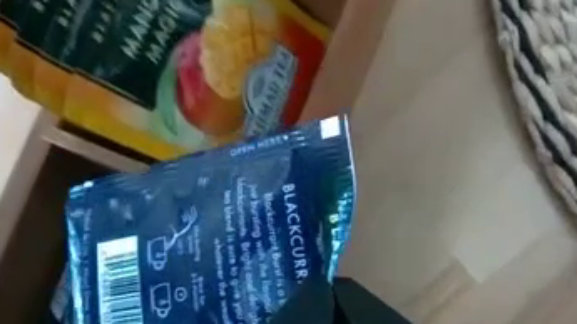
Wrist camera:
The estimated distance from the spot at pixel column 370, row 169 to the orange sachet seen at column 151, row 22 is 3.5 inches.
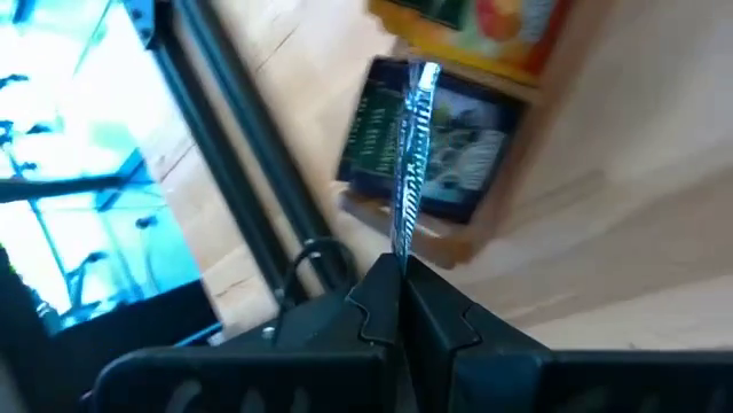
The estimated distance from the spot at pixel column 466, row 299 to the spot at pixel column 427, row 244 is 4.3 inches.
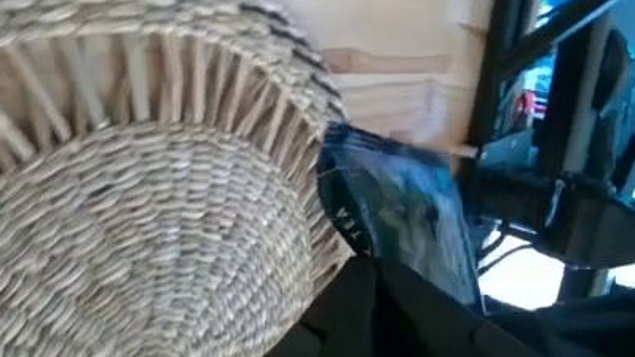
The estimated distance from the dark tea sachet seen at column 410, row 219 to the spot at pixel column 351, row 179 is 0.8 inches.
